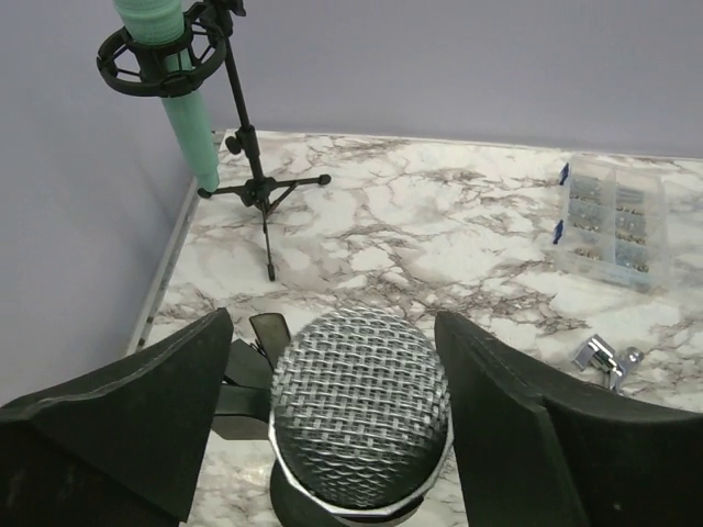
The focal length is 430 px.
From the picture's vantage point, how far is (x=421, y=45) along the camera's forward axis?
60.6cm

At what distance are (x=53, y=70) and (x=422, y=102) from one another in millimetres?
488

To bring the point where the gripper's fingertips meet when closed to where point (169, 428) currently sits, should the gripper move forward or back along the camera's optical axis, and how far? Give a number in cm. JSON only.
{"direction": "back", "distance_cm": 5.0}

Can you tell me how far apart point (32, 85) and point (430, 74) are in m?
0.494

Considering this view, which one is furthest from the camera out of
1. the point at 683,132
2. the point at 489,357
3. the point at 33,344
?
the point at 683,132

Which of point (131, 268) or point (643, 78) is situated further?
point (643, 78)

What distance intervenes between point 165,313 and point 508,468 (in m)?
0.533

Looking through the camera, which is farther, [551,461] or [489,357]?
[489,357]

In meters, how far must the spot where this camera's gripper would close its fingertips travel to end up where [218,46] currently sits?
0.293

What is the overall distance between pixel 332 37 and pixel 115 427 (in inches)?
25.17

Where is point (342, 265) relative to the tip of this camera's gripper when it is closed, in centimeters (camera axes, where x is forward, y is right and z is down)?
(43.8, -1.0, -2.4)

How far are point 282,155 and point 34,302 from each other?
416 mm

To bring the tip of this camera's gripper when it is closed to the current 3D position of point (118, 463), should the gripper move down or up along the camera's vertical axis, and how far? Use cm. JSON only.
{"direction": "down", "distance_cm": 1.7}

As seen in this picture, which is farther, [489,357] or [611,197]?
[611,197]

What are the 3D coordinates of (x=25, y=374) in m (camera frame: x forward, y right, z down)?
(0.394, -0.305, 0.098)

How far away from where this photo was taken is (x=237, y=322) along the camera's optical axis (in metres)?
0.539

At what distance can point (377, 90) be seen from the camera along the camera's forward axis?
2.203 ft

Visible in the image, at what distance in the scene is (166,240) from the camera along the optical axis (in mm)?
655

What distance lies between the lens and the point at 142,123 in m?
0.570

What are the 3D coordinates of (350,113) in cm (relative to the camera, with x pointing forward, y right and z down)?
(71.0, -0.6, -25.7)

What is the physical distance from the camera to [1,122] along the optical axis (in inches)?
13.99

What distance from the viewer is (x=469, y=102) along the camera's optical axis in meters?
0.674

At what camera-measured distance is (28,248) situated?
389 millimetres

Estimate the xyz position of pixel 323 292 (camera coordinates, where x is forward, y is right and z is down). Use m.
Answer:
(0.564, -0.040, 0.031)

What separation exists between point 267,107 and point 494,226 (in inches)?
16.35

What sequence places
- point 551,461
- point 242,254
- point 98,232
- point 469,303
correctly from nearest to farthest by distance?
point 551,461 < point 98,232 < point 469,303 < point 242,254

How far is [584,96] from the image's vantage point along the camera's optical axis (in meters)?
0.647
